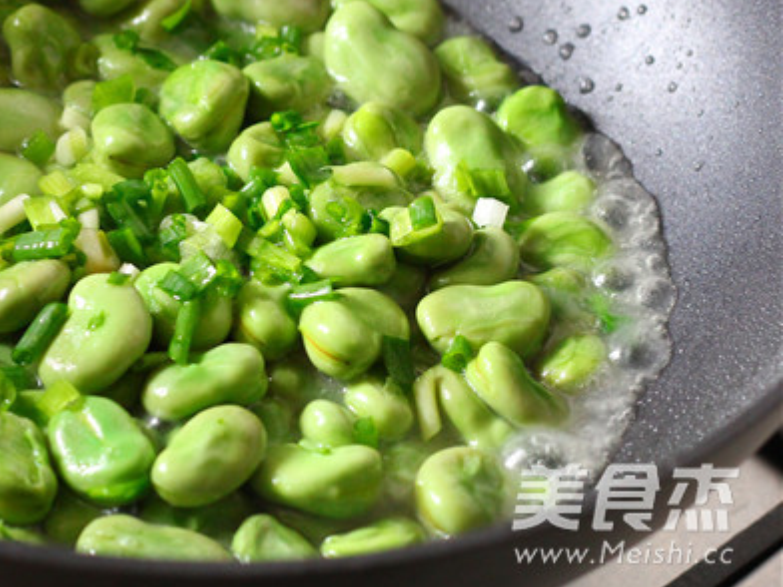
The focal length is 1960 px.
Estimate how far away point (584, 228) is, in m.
0.377
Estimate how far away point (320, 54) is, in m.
0.413
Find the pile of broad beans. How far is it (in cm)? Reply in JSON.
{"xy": [152, 258], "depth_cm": 36.8}
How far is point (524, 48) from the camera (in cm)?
42.3
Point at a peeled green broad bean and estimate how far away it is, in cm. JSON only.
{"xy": [146, 542], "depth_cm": 30.7}
